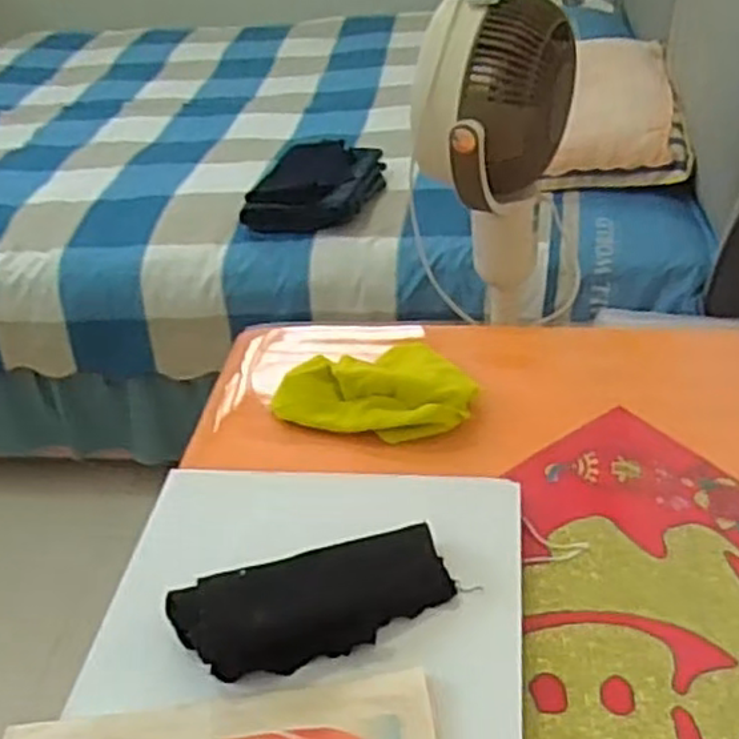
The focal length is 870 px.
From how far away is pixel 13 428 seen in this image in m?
1.880

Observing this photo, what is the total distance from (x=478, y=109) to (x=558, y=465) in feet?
1.620

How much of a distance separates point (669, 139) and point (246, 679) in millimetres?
1350

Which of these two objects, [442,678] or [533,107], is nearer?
[442,678]

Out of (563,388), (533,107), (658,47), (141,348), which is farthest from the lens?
(658,47)

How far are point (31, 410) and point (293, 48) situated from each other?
1290 millimetres

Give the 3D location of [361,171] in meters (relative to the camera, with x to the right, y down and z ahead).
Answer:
(-0.015, -0.375, 1.637)

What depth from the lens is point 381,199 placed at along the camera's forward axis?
1.590 m

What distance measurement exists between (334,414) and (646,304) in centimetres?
82.4

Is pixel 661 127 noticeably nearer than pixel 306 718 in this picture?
No

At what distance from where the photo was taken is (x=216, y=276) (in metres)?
1.588

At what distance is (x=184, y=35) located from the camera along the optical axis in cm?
267.1

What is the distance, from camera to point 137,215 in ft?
5.667

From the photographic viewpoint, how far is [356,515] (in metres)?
0.685

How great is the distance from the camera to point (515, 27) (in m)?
1.026

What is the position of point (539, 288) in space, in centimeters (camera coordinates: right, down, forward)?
(29.0, -13.8, 147.3)

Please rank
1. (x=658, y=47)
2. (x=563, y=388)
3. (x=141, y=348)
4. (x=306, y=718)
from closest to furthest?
(x=306, y=718)
(x=563, y=388)
(x=141, y=348)
(x=658, y=47)

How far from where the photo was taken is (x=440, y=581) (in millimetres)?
621

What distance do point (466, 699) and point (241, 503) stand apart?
0.784 ft

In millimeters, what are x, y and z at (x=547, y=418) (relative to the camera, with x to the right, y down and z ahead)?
(167, 46, 810)

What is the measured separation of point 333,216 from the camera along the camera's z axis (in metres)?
1.577

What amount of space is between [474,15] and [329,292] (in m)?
0.637

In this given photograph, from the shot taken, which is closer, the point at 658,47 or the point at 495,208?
the point at 495,208
